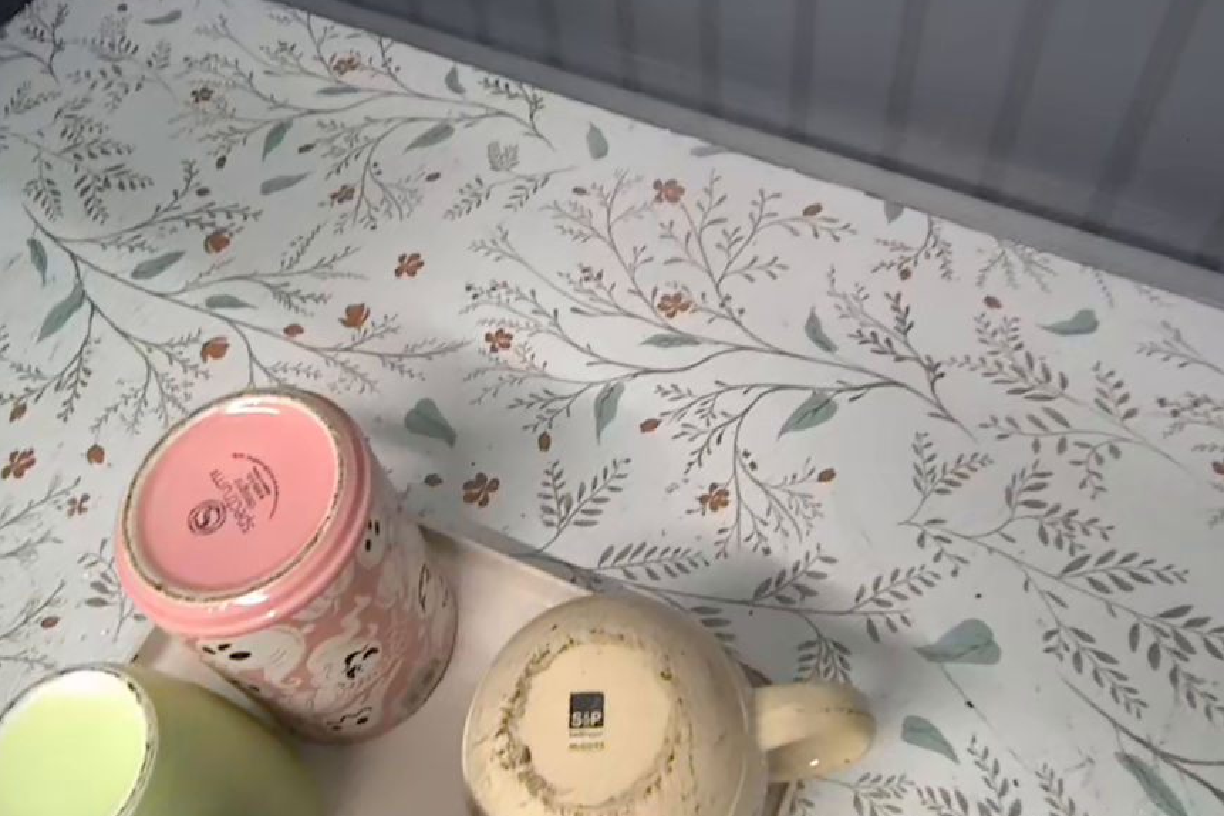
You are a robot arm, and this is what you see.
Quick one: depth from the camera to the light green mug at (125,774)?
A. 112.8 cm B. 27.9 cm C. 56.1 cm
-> B
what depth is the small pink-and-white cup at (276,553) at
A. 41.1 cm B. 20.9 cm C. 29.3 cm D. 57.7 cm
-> C
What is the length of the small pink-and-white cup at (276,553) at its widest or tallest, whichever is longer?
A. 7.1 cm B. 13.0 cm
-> B
